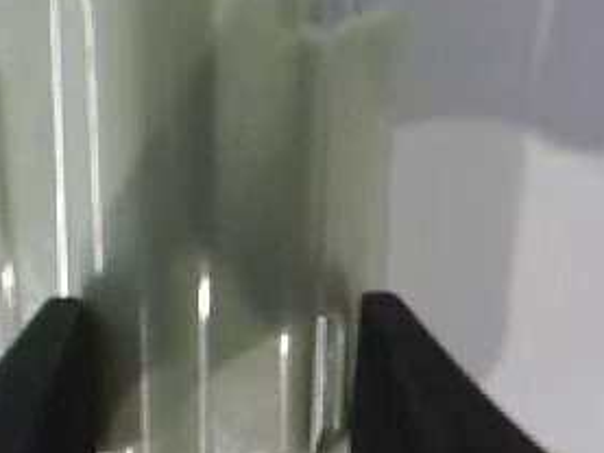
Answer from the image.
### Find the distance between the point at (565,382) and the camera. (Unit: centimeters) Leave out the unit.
15.1

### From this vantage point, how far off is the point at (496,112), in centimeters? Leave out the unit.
14.5

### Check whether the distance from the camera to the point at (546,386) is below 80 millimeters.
Nope.

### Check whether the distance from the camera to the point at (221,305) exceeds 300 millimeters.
Nope.

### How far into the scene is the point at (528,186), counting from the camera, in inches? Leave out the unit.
5.7

